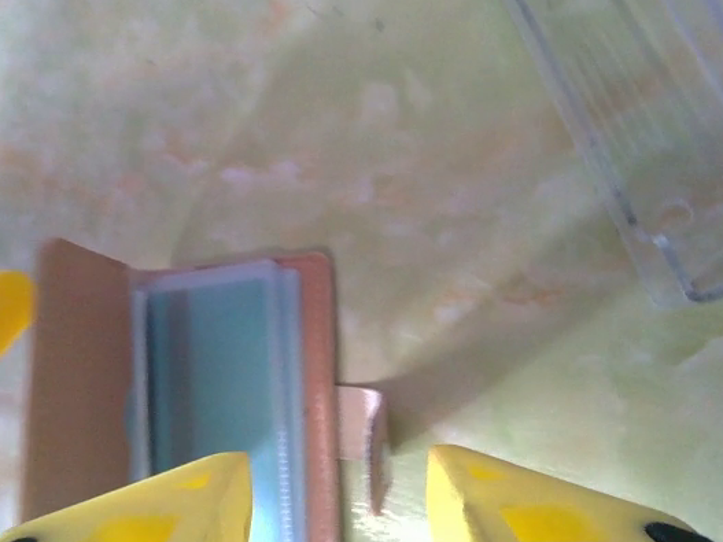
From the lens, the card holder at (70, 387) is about 18.2 centimeters away.
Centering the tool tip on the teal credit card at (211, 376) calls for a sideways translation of 4.2 centimeters left.
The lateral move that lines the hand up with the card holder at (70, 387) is 9.0 centimeters left.
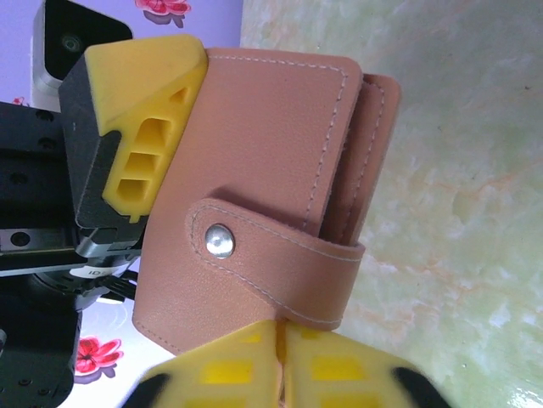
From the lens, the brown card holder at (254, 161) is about 9.1 centimeters away.
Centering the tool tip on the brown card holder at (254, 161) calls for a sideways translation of 0.7 centimeters left.
